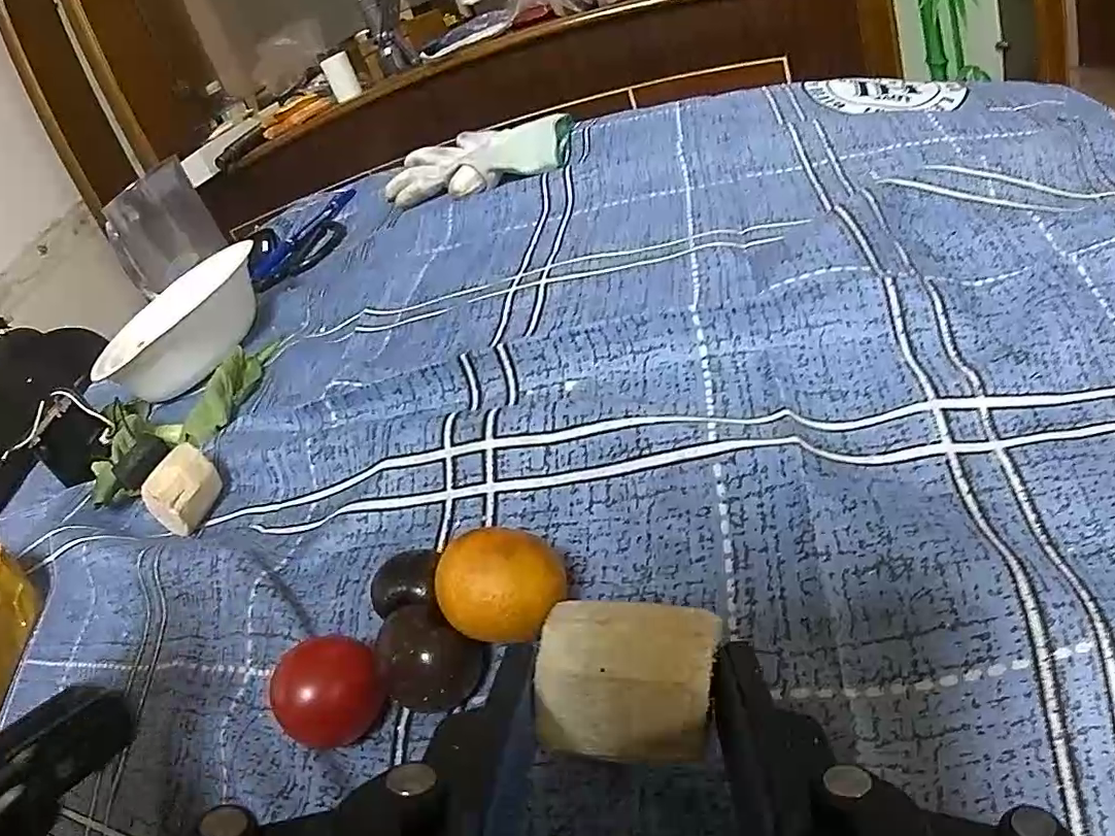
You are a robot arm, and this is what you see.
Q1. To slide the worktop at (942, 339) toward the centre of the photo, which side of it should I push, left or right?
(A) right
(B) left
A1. A

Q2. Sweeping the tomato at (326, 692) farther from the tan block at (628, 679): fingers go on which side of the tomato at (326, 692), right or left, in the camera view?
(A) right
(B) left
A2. A

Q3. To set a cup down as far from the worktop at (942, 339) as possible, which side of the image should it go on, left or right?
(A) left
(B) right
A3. A

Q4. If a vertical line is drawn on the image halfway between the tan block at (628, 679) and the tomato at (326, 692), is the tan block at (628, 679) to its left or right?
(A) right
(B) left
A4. A

